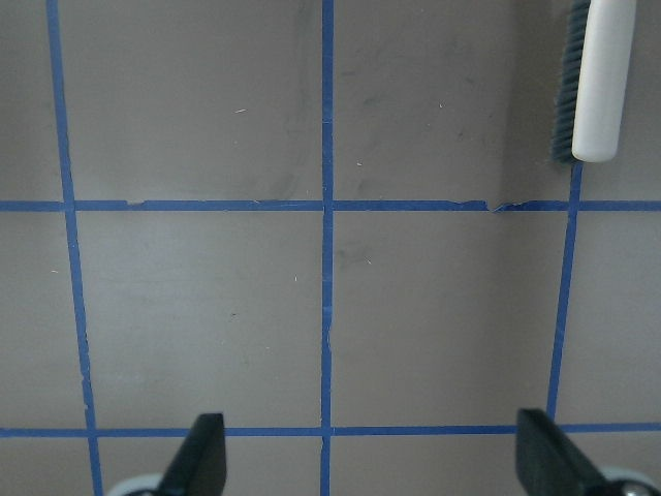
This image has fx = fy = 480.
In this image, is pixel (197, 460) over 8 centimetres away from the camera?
Yes

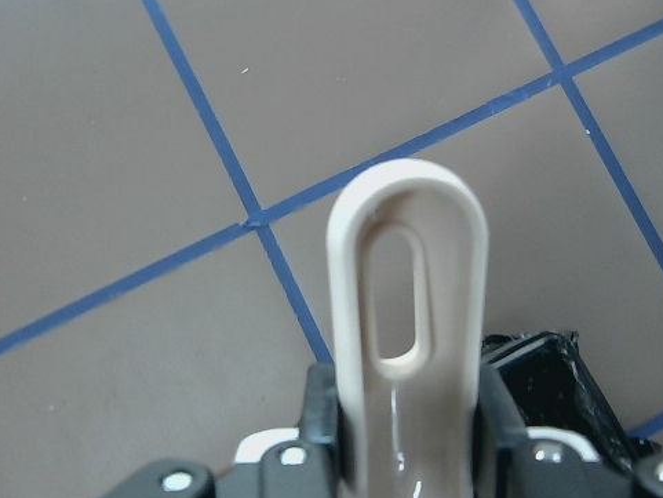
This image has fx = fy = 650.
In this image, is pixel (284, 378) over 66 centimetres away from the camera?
No

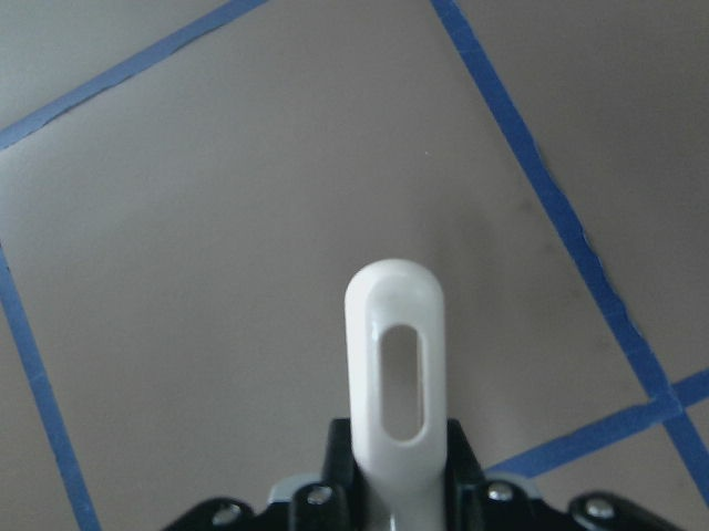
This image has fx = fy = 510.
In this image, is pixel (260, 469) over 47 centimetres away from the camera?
No

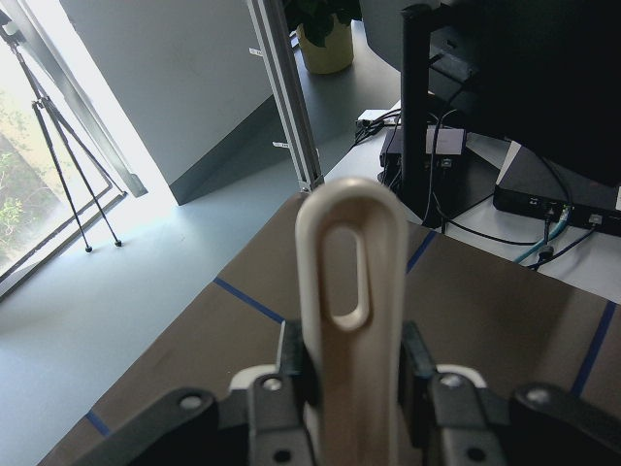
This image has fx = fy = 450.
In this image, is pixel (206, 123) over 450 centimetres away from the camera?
No

